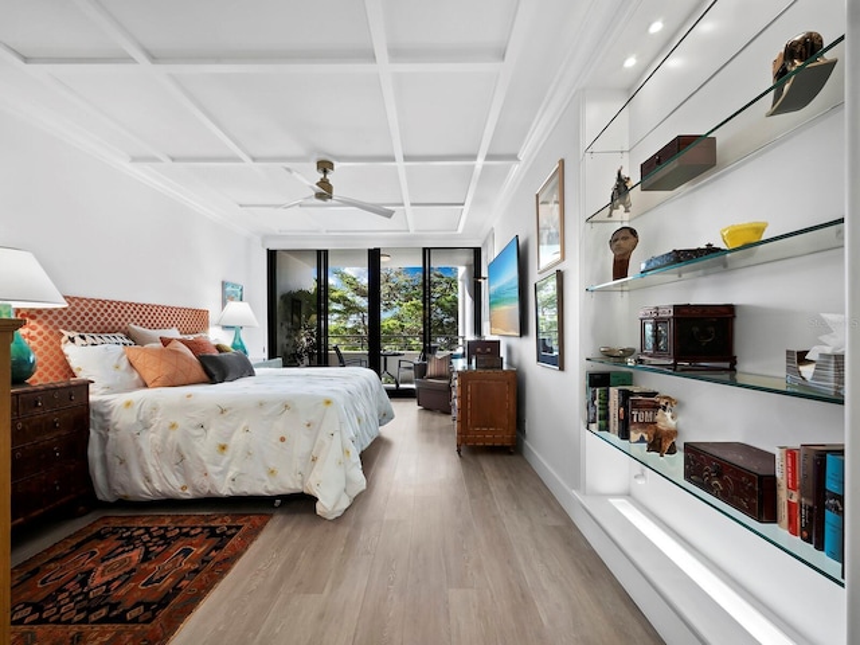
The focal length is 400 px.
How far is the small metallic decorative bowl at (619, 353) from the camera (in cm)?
207.4
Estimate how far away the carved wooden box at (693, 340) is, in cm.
149.0
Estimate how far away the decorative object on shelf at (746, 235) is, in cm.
127.5
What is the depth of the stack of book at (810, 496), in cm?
96.0
